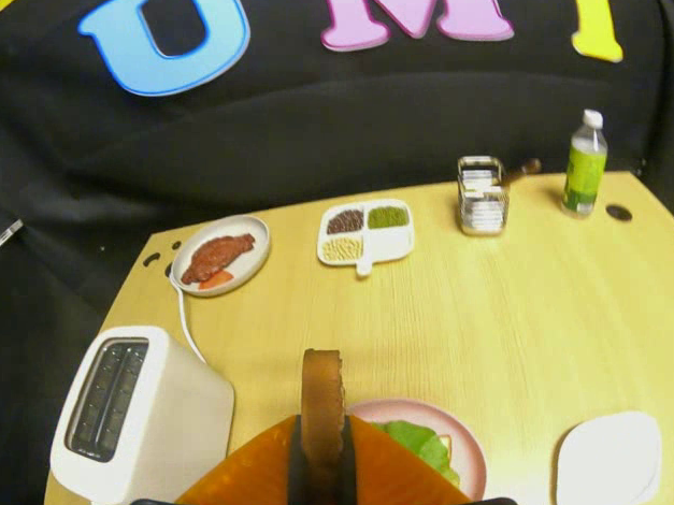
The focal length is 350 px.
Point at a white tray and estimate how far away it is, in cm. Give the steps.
Pixel: (389, 241)
Edges: (316, 242), (414, 234)
Size in pixels = √((414 − 316)² + (242 − 234)²) = 98 px
Real size ≈ 15.7 cm
Distance = focal length × real size / size in pixels = 350 × 15.7 / 98 = 56.1 cm
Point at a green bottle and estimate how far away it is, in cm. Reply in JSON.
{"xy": [590, 142], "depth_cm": 38.6}
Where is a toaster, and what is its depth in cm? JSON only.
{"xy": [141, 437], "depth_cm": 22.7}
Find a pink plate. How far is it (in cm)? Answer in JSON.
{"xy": [379, 410], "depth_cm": 34.7}
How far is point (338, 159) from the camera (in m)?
0.638
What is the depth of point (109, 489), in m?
0.188
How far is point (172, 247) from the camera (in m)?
0.698
